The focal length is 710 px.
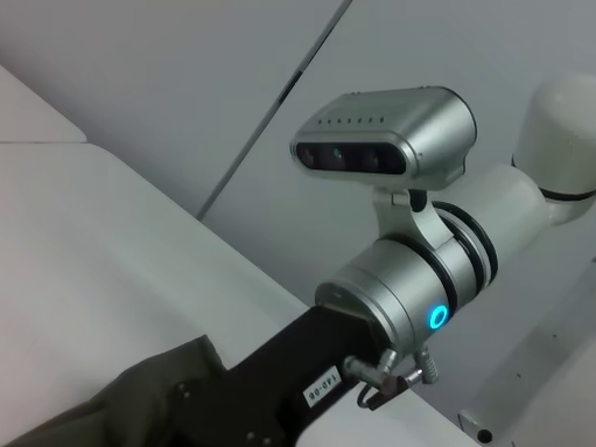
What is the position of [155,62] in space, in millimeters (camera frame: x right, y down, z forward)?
(-170, -193, 848)

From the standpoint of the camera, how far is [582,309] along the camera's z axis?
203.0 cm

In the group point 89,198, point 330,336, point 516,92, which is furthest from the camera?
point 516,92

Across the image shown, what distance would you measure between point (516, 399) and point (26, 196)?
1842 mm

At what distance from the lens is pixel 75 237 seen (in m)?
0.588

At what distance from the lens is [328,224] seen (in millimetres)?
832

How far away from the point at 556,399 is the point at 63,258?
6.162 ft

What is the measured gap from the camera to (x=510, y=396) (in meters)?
2.124

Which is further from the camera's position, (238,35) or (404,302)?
(238,35)

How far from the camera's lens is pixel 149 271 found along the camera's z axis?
62.2cm

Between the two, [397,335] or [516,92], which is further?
[516,92]

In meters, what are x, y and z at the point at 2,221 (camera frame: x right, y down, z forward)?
(-0.222, -0.002, 0.535)

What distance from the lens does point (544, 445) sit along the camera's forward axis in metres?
2.160

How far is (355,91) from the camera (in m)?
0.802

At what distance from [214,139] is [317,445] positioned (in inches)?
16.64

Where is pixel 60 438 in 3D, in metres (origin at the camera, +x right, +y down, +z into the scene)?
(-0.120, 0.108, 0.361)

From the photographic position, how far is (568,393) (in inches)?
82.26

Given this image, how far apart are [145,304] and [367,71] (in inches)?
15.20

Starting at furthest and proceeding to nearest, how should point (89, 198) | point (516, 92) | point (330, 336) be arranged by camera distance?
point (516, 92), point (89, 198), point (330, 336)

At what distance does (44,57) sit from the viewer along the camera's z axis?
34.61 inches

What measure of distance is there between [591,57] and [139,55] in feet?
1.664

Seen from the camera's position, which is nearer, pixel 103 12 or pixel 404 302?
pixel 404 302

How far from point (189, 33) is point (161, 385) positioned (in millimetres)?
532
